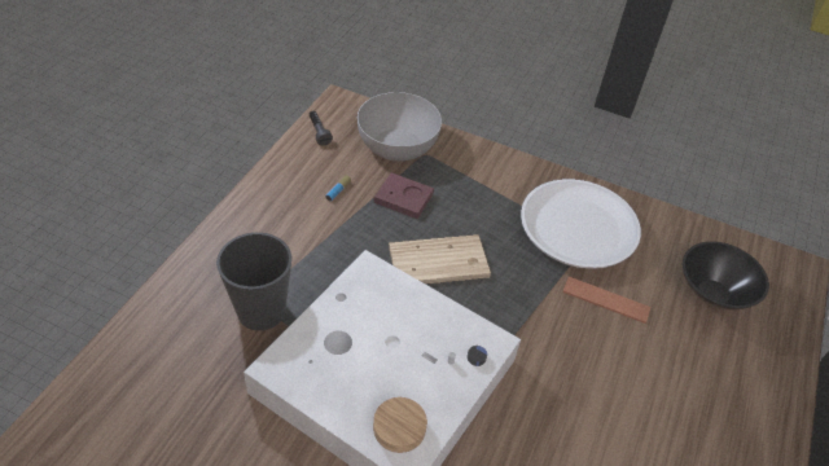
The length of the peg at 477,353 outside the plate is 0.8 cm.
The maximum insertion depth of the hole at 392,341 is 0.4 cm.
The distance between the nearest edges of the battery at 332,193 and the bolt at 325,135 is 7.1 cm.
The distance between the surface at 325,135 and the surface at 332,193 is 10.2 cm.
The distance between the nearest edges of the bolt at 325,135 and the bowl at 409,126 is 3.8 cm.
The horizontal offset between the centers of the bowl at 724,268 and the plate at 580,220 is 17.6 cm.
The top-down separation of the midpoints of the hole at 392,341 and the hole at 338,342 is 5.5 cm.
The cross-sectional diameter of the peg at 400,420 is 5.0 cm.
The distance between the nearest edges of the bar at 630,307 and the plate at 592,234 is 1.3 cm.
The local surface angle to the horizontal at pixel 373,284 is 0°.
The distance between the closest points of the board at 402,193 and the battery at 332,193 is 4.2 cm.
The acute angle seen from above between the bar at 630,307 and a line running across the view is 24°.
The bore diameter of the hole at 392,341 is 1.6 cm.
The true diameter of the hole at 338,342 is 2.9 cm.
